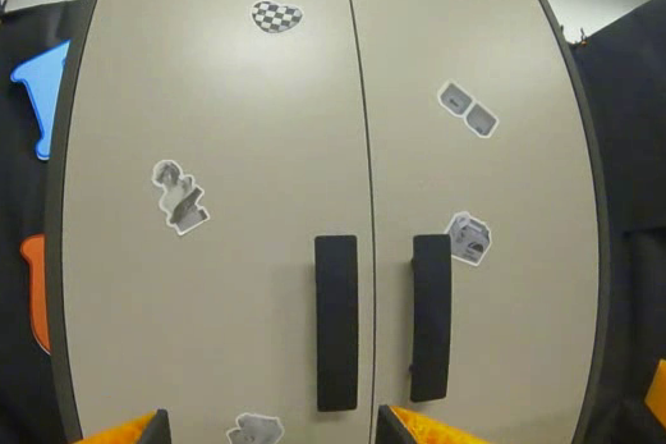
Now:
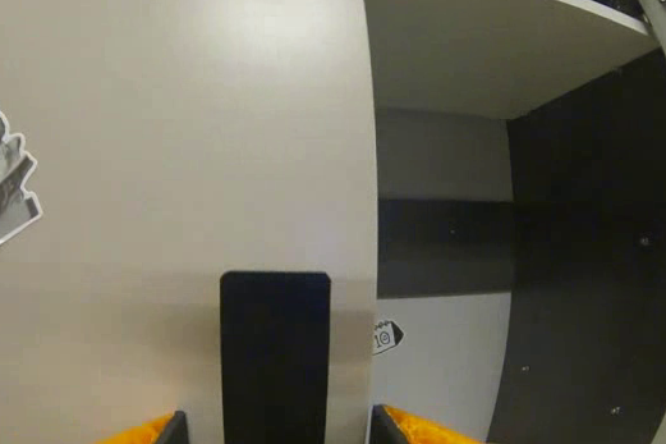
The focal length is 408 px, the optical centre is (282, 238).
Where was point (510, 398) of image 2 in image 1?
hidden
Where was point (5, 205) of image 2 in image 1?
[185, 213]
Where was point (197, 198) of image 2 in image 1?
[293, 209]
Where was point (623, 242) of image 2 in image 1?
hidden
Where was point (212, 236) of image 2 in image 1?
[301, 226]
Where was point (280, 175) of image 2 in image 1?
[330, 198]
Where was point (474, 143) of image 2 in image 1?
hidden
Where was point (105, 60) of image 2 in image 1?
[237, 138]
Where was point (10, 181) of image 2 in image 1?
[188, 200]
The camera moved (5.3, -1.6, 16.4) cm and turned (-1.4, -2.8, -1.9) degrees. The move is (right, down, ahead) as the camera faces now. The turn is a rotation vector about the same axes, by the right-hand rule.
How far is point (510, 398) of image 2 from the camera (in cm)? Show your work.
Match in image 1: hidden, so can't triangulate
Estimated depth ≈ 39.1 cm
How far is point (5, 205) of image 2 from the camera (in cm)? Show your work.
Match in image 1: (185, 213)
Lens distortion: too large to triangulate
Estimated depth ≈ 13.2 cm
